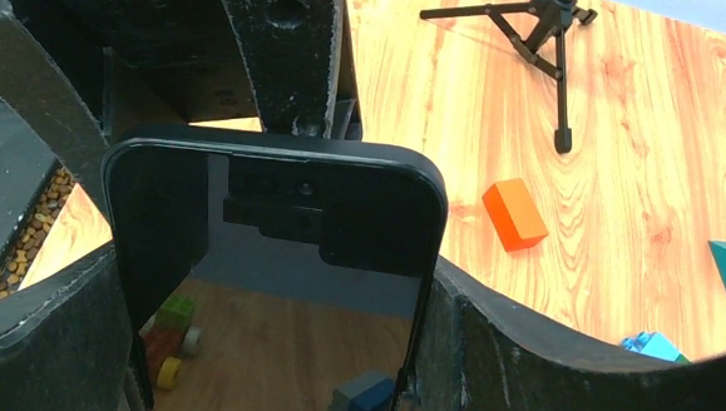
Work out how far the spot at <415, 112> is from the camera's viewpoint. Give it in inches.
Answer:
about 19.0 inches
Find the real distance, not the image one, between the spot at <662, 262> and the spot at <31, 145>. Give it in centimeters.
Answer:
about 50.7 centimeters
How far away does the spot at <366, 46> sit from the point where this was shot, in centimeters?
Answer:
about 50.5 centimeters
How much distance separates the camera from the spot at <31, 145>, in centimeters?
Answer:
about 37.6 centimeters
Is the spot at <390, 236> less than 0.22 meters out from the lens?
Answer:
yes
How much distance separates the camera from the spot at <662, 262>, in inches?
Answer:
about 18.5 inches
